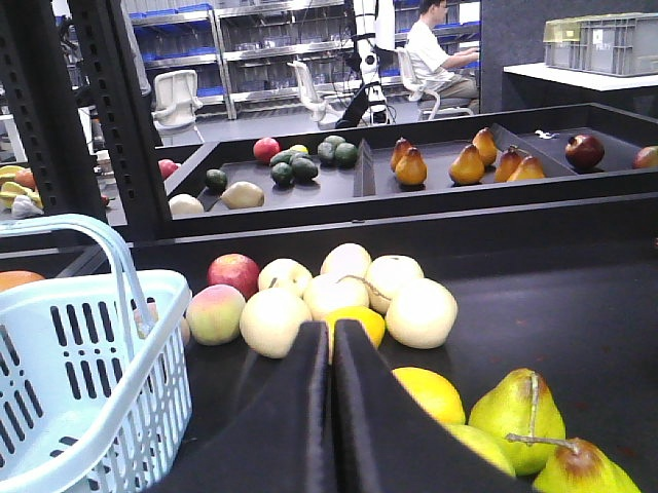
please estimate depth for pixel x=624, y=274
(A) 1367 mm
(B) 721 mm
(B) 721 mm
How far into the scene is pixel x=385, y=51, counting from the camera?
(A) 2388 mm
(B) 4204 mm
(A) 2388 mm
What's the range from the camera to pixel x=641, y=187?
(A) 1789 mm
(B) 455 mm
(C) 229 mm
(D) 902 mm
(D) 902 mm
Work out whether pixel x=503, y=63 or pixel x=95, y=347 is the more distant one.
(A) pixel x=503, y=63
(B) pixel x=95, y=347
(A) pixel x=503, y=63
